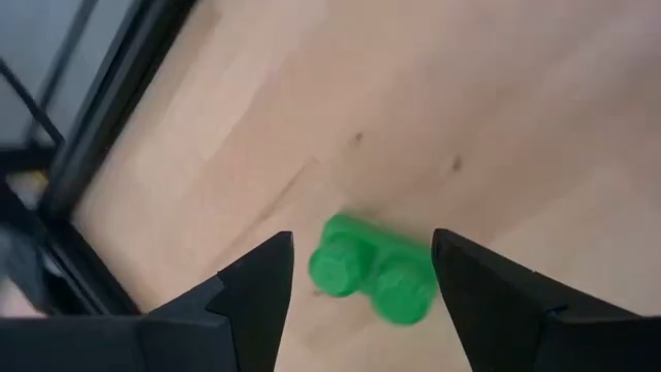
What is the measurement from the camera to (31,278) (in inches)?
10.68

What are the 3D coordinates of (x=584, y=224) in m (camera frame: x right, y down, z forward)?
(0.111, 0.016, 0.146)

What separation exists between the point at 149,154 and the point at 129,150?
0.73 inches

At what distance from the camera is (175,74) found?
20.6 centimetres

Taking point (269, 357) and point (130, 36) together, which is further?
point (130, 36)

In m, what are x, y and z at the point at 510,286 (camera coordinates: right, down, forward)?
(0.035, 0.019, 0.066)

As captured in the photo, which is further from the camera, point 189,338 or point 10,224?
point 10,224

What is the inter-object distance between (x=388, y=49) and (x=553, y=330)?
0.138m

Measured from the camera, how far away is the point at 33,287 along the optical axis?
0.274 meters

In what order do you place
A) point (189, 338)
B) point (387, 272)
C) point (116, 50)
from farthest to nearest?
point (116, 50)
point (387, 272)
point (189, 338)

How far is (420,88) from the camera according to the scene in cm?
15.8

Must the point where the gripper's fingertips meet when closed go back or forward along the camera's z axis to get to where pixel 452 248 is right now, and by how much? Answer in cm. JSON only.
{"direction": "back", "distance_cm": 2.0}

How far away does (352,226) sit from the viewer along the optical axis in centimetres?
17.3

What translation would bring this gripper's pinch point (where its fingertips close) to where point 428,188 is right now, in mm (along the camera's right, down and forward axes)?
(37, -19, 57)

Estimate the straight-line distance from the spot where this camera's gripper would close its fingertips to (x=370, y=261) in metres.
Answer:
0.055

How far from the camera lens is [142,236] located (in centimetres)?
24.9

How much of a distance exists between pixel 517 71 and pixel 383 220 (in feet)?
0.304

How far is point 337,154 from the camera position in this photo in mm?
180

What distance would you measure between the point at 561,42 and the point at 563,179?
2.24 inches

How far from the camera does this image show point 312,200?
0.191 m

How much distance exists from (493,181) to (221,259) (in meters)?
0.173

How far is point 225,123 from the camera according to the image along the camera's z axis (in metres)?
0.200

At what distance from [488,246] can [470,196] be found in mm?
26

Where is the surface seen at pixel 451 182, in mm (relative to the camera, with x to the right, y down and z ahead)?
(57, -3, 162)

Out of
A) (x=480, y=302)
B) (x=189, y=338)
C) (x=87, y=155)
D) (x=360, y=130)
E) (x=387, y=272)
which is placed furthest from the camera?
(x=87, y=155)

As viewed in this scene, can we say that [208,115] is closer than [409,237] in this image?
No

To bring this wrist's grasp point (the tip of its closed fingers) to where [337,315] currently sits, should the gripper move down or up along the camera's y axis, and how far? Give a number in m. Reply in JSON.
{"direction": "down", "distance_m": 0.057}
